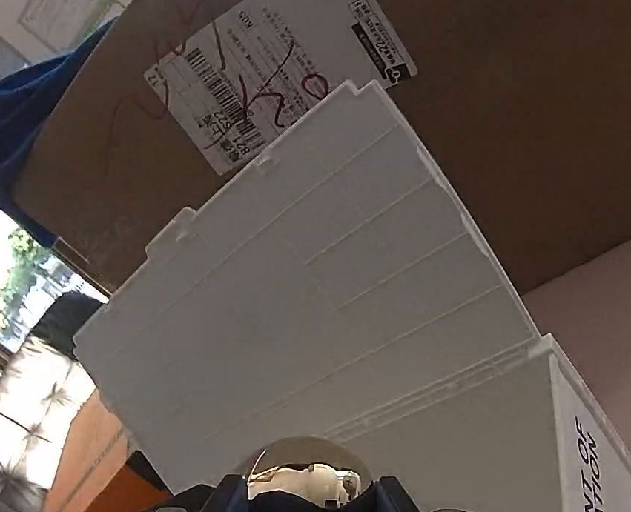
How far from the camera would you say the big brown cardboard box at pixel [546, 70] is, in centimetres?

Roughly 24.8 centimetres.

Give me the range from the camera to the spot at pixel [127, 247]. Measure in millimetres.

The depth is 371 millimetres.

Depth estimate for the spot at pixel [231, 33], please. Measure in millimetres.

Roughly 271 millimetres.

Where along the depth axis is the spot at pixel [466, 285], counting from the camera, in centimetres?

Approximately 17.2 centimetres.

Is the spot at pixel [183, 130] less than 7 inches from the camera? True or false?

false

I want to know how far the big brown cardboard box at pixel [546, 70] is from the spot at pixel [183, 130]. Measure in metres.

Just about 0.199 metres.

